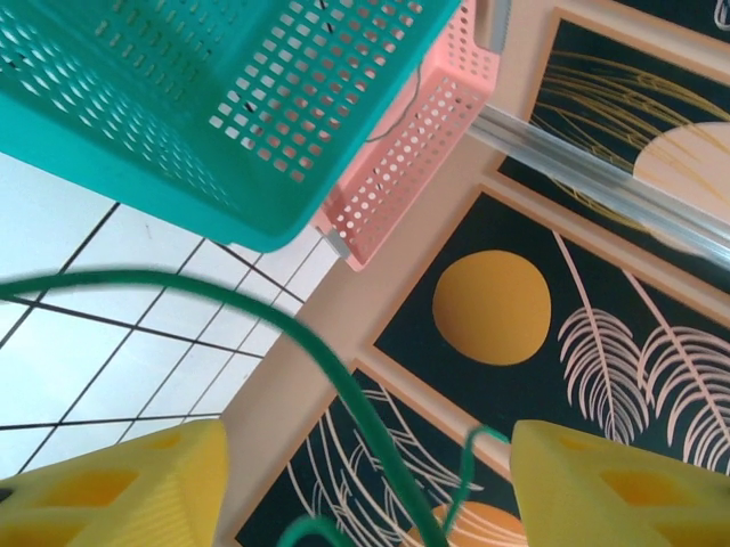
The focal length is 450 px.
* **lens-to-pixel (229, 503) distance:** 67.4 cm
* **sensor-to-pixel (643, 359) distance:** 63.3 cm
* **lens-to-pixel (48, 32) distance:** 20.2 cm
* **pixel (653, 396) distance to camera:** 61.8 cm
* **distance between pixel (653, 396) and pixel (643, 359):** 5.0 cm
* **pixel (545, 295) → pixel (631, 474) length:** 65.5 cm
